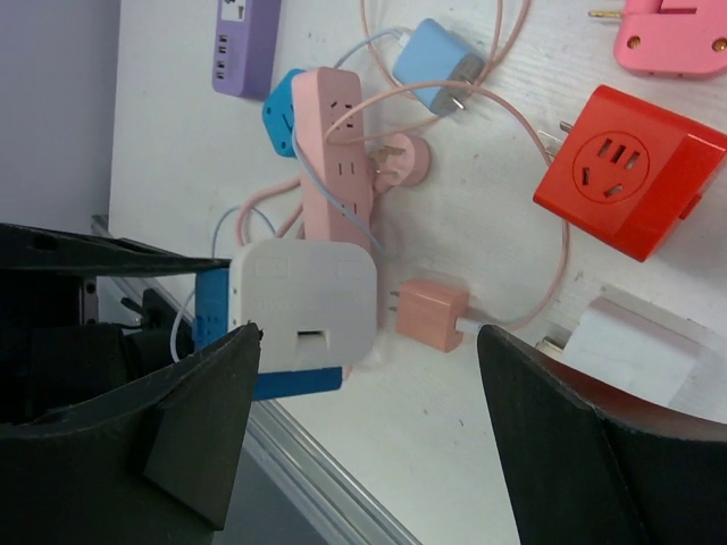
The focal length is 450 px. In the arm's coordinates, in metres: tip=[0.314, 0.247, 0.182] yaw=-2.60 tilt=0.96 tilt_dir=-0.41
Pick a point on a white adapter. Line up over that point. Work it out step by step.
White adapter: pixel (307, 292)
Where the gripper would land: (542, 277)
Error right in the image ≈ -0.049 m
Error up in the image ≈ 0.006 m (measured parallel to the ground, though from here the point appears below the landing spot)
Image right, in the arm's axes = (cos(yaw), sin(yaw)) = (cos(-2.60), sin(-2.60)) = (-0.857, -0.516)
Image up, in the arm's axes = (-sin(yaw), cos(yaw)) = (0.516, -0.857)
Move = error right × image right + error up × image up = -0.049 × (-0.857, -0.516) + 0.006 × (0.516, -0.857) = (0.045, 0.020) m
Target = tip + move = (0.314, 0.247) + (0.045, 0.020) = (0.359, 0.267) m
Distance to move = √(0.045² + 0.020²) = 0.049 m
Lined up before moving (within 0.02 m)? 0.049 ≥ 0.02, so no
